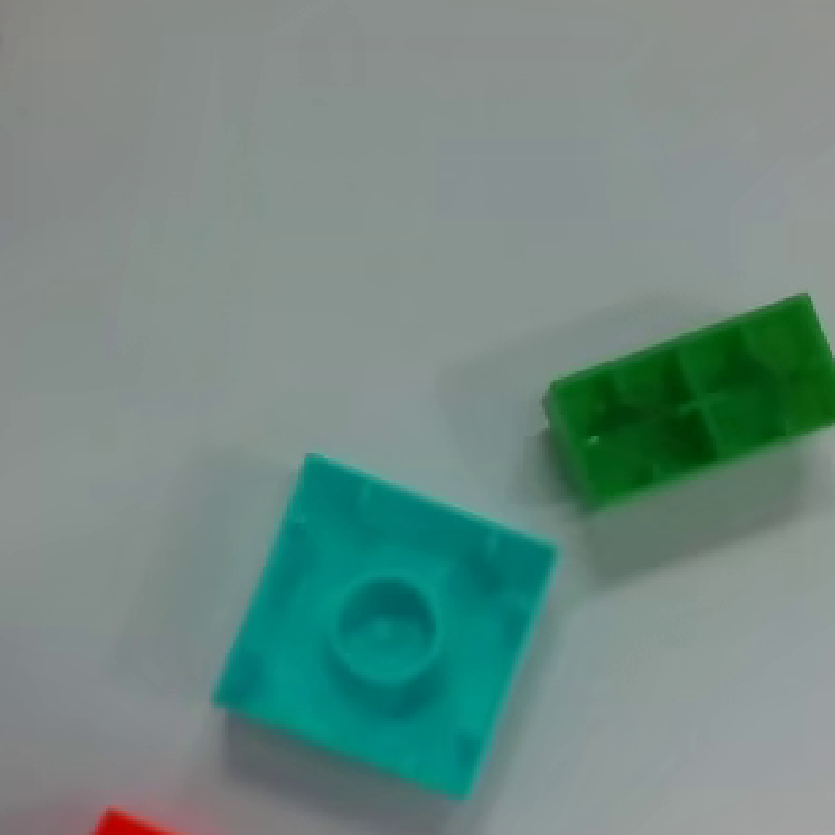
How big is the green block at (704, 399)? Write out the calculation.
Real size ≈ 3.3 cm
Endpoints: (563, 450), (830, 354)
Size in the image = sqrt((830 - 563)^2 + (450 - 354)^2) = 284 px
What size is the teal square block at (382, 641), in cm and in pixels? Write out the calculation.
Real size ≈ 3.2 cm
Endpoints: (340, 755), (436, 501)
Size in the image = sqrt((436 - 340)^2 + (755 - 501)^2) = 272 px
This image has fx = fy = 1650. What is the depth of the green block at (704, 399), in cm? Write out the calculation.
Depth = focal length * real size / size in the image = 1650 * 3.3 / 284 = 19.2 cm
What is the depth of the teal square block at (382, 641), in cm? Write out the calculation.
Depth = focal length * real size / size in the image = 1650 * 3.2 / 272 = 19.4 cm
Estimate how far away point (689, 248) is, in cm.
20.7
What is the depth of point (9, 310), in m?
0.207
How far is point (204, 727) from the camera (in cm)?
20.1
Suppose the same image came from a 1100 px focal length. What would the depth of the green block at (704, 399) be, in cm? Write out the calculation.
Depth = focal length * real size / size in the image = 1100 * 3.3 / 284 = 12.8 cm
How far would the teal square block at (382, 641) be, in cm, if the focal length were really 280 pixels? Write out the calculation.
Depth = focal length * real size / size in the image = 280 * 3.2 / 272 = 3.3 cm
